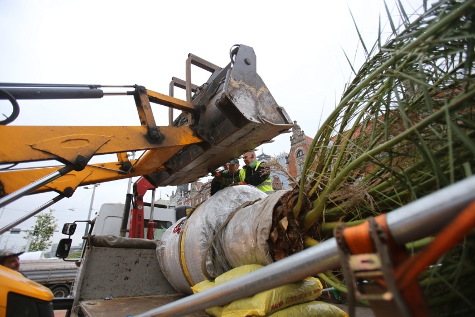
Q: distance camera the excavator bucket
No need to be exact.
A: 3.6 m
